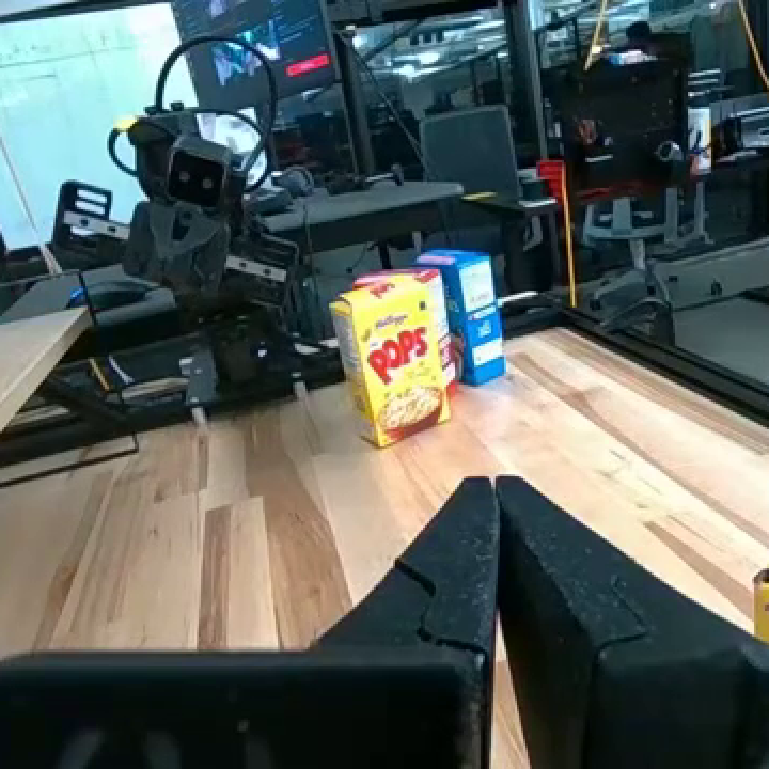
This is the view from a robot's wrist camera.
Q1. Looking at this image, is the yellow cereal box at (389, 351) narrow enough for a gripper whose fingers open to 3 cm? Yes or no?
A1. no

Q2. where is the blue carton at (466, 265) relative to the yellow cereal box at (389, 351) in camera left/right, up/down, forward/back terms?
A2. 6.8 cm to the right, 8.4 cm up and 6.9 cm forward

